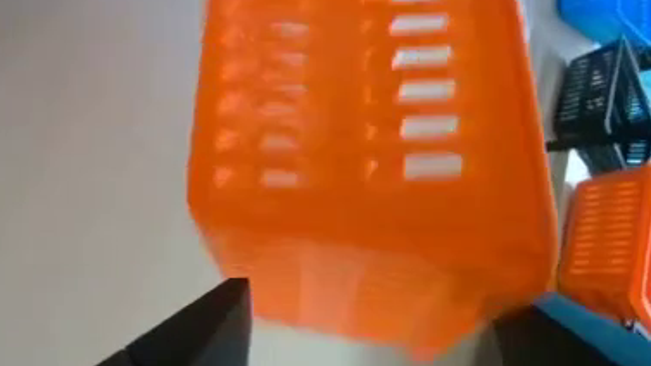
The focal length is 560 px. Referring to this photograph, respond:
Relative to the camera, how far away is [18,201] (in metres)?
0.193

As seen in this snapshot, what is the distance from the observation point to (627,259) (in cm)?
39.6

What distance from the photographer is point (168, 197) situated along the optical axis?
0.235m

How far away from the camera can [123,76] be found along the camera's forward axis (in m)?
0.224

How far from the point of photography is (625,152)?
0.521m

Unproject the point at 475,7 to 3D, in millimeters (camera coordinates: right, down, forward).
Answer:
(24, -28, 93)

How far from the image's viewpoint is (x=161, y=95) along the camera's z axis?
236mm

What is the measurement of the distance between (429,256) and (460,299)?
16mm

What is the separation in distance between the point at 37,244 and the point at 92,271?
0.074 feet

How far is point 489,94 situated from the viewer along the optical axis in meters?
0.087

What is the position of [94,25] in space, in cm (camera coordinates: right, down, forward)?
(-8.7, -5.9, 21.7)

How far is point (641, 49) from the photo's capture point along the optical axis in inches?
24.45

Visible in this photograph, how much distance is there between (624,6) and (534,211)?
0.625 m

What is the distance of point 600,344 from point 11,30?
0.202m

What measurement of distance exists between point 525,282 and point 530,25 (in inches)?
19.20

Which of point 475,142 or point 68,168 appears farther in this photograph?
point 68,168

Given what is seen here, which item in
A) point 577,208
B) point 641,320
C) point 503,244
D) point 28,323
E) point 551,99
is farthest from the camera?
point 551,99

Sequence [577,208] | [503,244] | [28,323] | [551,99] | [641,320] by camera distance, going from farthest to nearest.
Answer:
1. [551,99]
2. [577,208]
3. [641,320]
4. [28,323]
5. [503,244]

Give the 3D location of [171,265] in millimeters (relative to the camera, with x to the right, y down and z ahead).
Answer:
(-64, 35, 235)

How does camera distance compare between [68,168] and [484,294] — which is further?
[68,168]

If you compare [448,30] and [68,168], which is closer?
[448,30]

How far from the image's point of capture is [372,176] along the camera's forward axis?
0.087 meters

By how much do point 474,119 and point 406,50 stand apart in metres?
0.017
